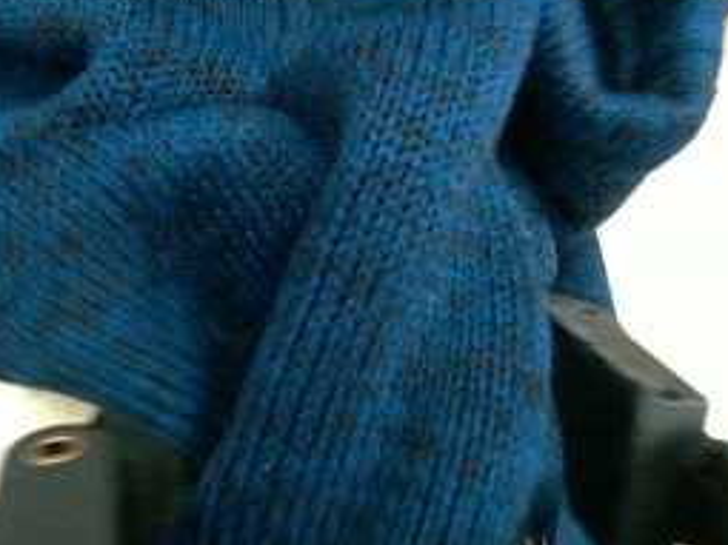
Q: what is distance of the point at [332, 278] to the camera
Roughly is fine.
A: 0.07m
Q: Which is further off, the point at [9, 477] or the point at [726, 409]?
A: the point at [726, 409]
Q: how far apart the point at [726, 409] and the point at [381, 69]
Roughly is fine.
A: 0.13m
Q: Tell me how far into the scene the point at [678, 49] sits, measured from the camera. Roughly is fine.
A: 0.10m
